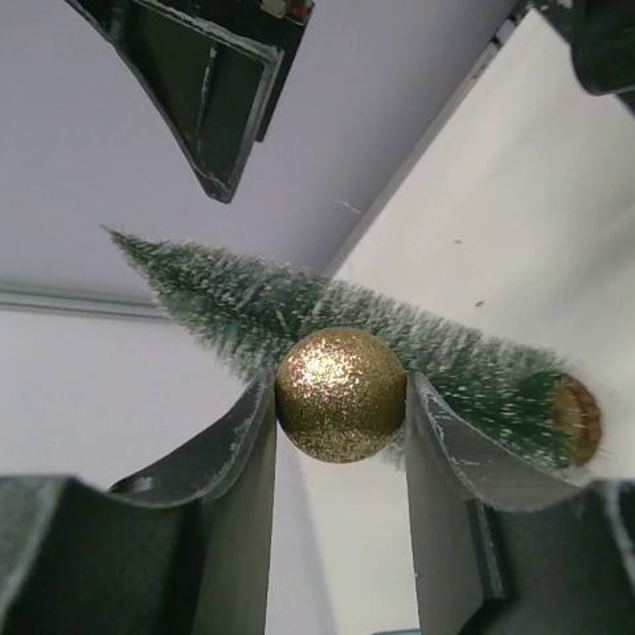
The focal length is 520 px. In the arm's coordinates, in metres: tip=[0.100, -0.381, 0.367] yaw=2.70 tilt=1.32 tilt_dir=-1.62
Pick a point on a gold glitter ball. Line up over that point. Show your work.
Gold glitter ball: at (341, 384)
Where the gripper would land: (347, 382)
Offset right in the image ≈ 0.009 m
Offset up in the image ≈ -0.001 m
Image right, in the arm's axes = (cos(yaw), sin(yaw)) = (cos(2.70), sin(2.70)) = (-0.904, 0.427)
Image up, in the arm's axes = (-sin(yaw), cos(yaw)) = (-0.427, -0.904)
Move = offset right × image right + offset up × image up = 0.009 × (-0.904, 0.427) + (-0.001) × (-0.427, -0.904) = (-0.008, 0.005) m
Goal = tip + move = (0.100, -0.381) + (-0.008, 0.005) = (0.092, -0.376) m
Length of the move = √((-0.008)² + 0.005²) = 0.009 m
Lined up before the move (within 0.02 m)? 0.009 < 0.02, so yes
